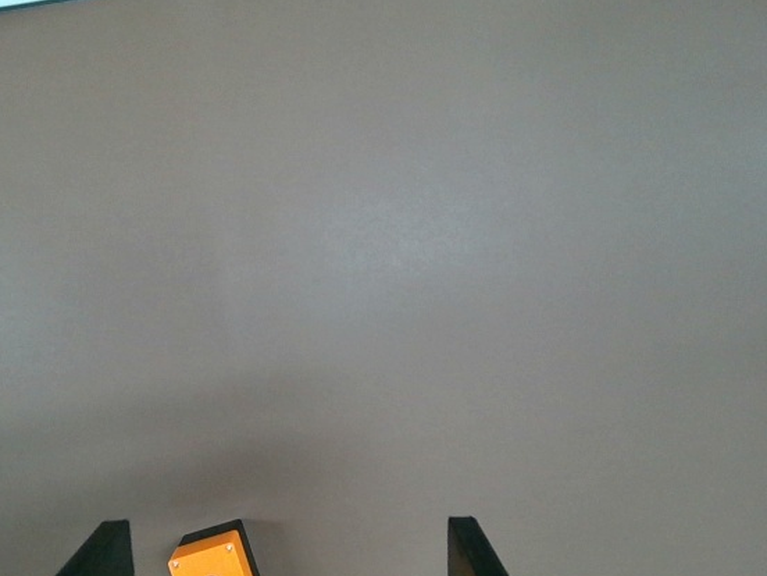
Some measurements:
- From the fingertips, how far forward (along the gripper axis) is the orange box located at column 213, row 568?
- 0.371 metres.
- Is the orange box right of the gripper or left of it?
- Left.
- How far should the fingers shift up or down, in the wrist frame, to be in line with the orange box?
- 0.232 metres down.
